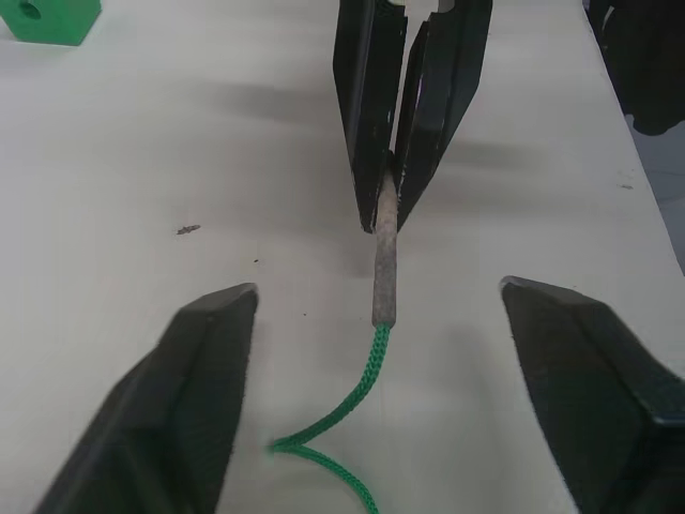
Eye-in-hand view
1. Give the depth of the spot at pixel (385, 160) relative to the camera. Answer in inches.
Approx. 3.9in.
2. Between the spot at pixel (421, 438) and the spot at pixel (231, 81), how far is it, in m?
Approx. 0.147m.
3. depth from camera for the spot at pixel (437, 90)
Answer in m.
Approx. 0.094m.
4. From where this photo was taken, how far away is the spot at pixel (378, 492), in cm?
Approx. 9.8cm.
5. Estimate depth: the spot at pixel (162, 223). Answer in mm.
Approx. 138mm.
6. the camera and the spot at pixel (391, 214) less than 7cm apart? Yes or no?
No.
